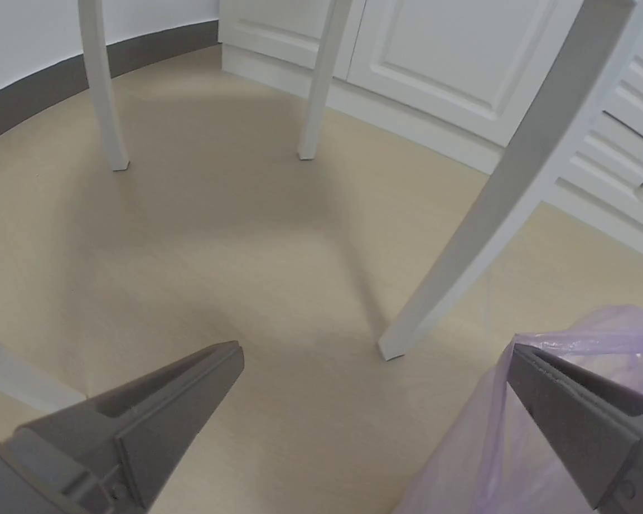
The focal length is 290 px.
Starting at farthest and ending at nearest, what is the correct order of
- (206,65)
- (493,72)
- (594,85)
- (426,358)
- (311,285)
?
(206,65), (493,72), (311,285), (426,358), (594,85)

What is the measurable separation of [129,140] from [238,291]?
1.282ft

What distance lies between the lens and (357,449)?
254mm

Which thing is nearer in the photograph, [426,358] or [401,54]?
[426,358]

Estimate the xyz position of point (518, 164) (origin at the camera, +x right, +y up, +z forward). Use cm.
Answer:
(9.9, 4.5, 11.9)

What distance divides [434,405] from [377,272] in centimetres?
18.1

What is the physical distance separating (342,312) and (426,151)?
470 millimetres

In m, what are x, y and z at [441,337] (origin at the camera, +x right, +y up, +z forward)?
(0.145, -0.104, 0.338)

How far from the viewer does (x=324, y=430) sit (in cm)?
26.3

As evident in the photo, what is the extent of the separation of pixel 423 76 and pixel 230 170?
0.43 m

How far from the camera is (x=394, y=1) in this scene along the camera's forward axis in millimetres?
413

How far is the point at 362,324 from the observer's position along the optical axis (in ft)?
1.11

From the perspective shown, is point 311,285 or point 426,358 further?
point 311,285

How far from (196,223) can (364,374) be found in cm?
28.8

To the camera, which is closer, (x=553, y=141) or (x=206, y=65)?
(x=553, y=141)

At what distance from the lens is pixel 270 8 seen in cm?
52.5

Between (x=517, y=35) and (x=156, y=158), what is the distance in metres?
0.70

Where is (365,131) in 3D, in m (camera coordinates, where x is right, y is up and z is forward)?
(0.098, 0.289, 0.622)

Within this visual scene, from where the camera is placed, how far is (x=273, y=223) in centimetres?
41.3

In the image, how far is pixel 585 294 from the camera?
40.4 centimetres

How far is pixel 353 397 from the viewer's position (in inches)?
11.24

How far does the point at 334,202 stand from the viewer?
1.505ft

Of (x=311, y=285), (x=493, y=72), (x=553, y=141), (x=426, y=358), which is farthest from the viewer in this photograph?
(x=493, y=72)
